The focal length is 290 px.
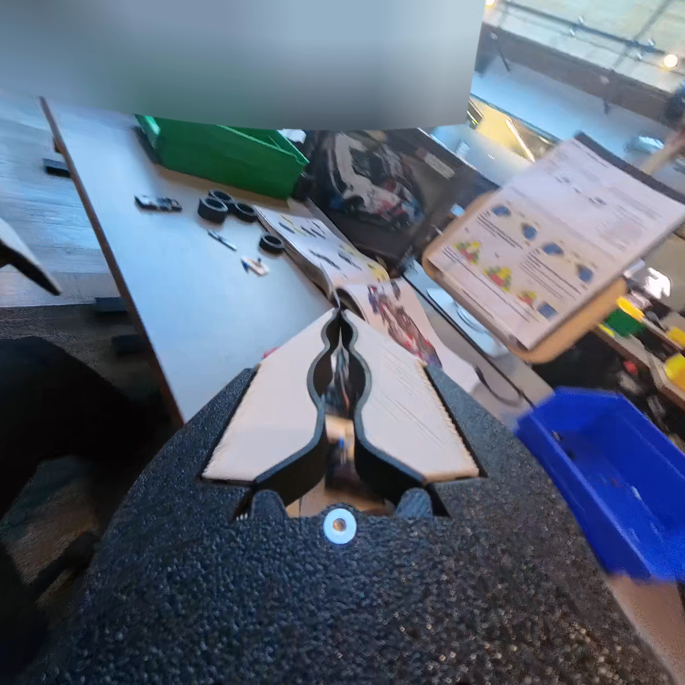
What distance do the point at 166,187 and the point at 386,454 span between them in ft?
1.927

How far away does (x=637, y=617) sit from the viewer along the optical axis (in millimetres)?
327

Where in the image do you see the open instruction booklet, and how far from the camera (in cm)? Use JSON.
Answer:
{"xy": [326, 252], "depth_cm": 54.3}

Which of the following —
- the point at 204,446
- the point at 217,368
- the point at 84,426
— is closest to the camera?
the point at 204,446

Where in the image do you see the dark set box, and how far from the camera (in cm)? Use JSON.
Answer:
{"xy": [370, 196], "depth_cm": 66.1}

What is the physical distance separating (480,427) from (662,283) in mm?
4619

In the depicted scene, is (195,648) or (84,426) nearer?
(195,648)

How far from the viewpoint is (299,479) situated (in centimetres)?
6.9

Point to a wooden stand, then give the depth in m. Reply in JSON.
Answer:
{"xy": [549, 348], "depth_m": 0.558}

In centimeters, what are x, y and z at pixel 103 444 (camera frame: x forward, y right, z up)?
(52.2, -43.4, -18.4)

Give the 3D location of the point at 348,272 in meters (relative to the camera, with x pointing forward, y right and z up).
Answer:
(0.521, 0.010, 0.127)

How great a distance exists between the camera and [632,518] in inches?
18.22

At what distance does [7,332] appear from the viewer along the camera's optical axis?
0.839 m

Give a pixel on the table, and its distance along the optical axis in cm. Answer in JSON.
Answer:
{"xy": [178, 296], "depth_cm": 32.8}

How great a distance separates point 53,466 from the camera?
701mm

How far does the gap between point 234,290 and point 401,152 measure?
1.533ft

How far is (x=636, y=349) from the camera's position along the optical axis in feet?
5.030

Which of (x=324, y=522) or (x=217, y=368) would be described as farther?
(x=217, y=368)

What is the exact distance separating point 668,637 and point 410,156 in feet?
2.592

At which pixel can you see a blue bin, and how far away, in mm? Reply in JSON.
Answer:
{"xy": [611, 474], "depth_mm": 529}

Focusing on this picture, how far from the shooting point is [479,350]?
645mm

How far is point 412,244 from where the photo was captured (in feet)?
2.007

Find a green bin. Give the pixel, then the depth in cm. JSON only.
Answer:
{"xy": [229, 159], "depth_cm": 56.0}
